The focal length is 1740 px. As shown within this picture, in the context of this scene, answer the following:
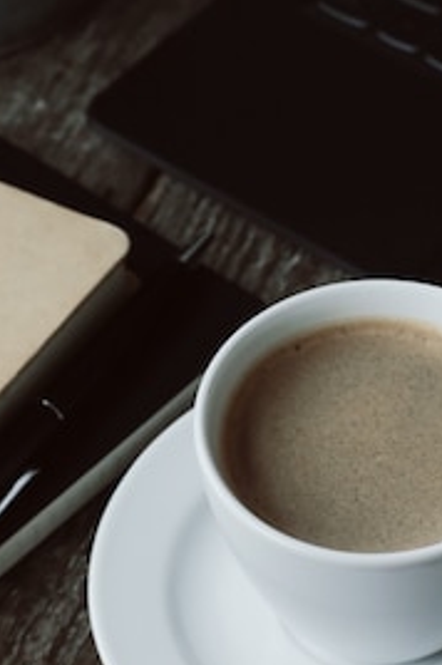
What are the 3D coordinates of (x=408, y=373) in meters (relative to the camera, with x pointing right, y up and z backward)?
(0.06, -0.01, -0.56)

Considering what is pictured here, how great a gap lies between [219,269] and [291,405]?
0.53ft

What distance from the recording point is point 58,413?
0.62 metres

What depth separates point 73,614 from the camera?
60 cm

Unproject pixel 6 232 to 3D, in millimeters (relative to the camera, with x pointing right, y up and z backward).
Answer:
(-81, 38, -657)

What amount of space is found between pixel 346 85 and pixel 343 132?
0.03 m

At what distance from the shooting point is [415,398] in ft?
1.81

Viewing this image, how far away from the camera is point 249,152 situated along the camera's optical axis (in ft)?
2.38

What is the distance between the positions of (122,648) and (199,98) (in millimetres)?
284

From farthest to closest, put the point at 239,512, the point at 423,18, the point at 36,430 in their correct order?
the point at 423,18, the point at 36,430, the point at 239,512

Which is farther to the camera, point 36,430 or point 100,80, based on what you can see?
point 100,80

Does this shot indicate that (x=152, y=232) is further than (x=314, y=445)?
Yes

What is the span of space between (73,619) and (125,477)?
0.05 m

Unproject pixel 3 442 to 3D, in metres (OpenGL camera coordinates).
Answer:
(-0.08, -0.04, -0.62)

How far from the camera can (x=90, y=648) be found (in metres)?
0.60

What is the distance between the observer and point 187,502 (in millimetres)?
588

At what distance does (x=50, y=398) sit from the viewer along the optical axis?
62 centimetres

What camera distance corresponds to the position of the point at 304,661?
0.56 metres

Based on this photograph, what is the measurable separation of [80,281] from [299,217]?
0.36 ft

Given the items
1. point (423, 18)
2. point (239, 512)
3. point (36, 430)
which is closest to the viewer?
point (239, 512)

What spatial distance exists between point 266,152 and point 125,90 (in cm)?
7

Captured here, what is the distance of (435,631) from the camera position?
52 centimetres

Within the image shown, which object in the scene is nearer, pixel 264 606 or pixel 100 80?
pixel 264 606
